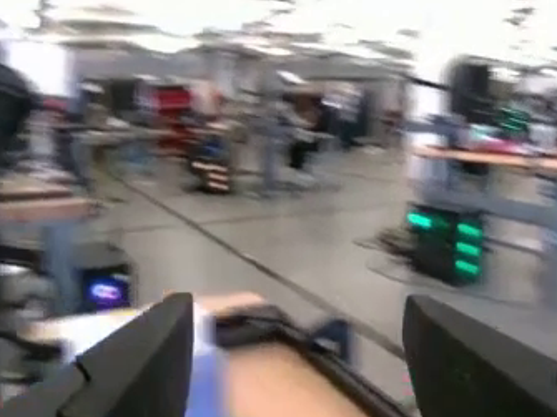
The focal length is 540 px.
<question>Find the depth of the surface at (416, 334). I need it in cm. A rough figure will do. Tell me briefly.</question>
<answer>The surface at (416, 334) sits 10 cm from the camera.</answer>
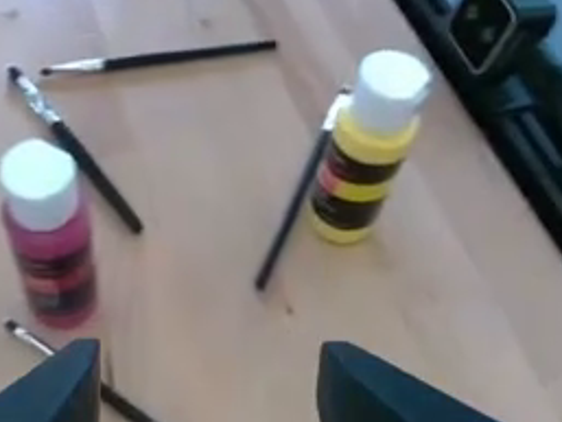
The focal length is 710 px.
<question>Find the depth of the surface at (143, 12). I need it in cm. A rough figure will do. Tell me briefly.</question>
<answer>The surface at (143, 12) sits 44 cm from the camera.</answer>
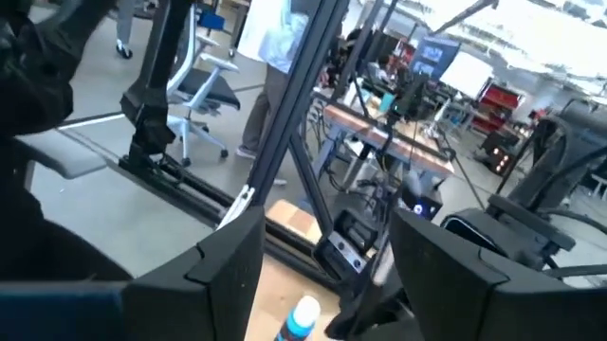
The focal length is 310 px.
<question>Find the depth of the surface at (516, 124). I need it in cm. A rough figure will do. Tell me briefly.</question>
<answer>The surface at (516, 124) sits 511 cm from the camera.</answer>
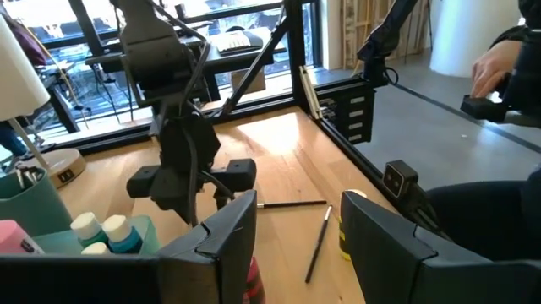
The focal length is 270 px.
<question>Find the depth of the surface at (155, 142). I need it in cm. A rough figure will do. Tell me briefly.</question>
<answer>The surface at (155, 142) sits 72 cm from the camera.</answer>
